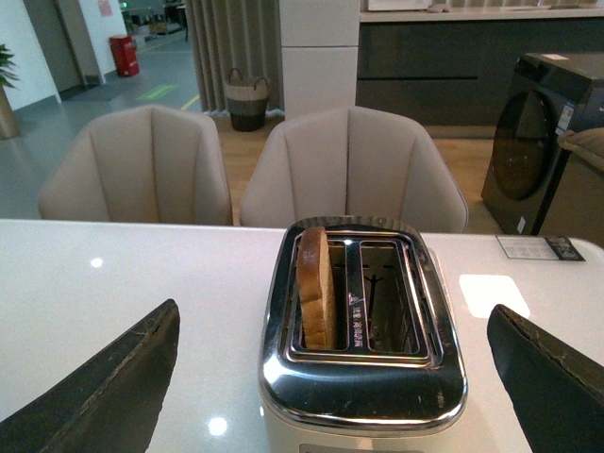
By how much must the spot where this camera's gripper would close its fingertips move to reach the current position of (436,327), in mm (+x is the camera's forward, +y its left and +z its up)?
(194, -98, -54)

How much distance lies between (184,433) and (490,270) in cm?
54.0

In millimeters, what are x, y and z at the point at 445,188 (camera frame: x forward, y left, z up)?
(819, -314, 93)

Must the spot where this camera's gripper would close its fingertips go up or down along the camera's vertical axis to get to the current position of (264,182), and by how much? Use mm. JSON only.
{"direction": "up", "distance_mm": 129}

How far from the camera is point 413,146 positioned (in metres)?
0.857

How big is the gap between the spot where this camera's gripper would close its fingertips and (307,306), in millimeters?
200

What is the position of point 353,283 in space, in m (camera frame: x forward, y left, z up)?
(0.340, -0.047, -0.048)

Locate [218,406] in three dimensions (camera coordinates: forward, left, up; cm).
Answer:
(44.8, 10.0, -21.0)

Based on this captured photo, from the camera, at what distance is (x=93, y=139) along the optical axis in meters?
0.930

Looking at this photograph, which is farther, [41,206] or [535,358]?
[41,206]

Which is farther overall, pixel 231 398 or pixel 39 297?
pixel 39 297

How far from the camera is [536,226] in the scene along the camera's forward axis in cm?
178.5

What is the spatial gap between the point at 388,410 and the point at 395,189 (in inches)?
27.57

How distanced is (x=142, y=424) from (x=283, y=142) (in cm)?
82.1

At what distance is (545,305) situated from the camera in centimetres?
58.1

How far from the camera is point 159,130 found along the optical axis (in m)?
0.947

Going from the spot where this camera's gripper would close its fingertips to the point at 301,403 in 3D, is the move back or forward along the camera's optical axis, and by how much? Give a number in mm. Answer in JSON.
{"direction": "forward", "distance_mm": 145}

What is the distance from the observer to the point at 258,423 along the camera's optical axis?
43.1cm

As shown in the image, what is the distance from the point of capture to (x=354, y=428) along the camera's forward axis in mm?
233

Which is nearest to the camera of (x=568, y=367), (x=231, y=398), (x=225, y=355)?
(x=568, y=367)

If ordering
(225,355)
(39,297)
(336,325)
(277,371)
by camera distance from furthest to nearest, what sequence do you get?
(39,297)
(225,355)
(336,325)
(277,371)

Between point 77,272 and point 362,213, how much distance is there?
0.616m

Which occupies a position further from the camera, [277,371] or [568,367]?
[277,371]

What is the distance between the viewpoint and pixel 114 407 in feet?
0.231

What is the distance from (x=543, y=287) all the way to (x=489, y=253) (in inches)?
4.20

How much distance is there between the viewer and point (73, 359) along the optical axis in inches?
20.03

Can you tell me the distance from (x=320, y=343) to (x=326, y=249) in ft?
0.299
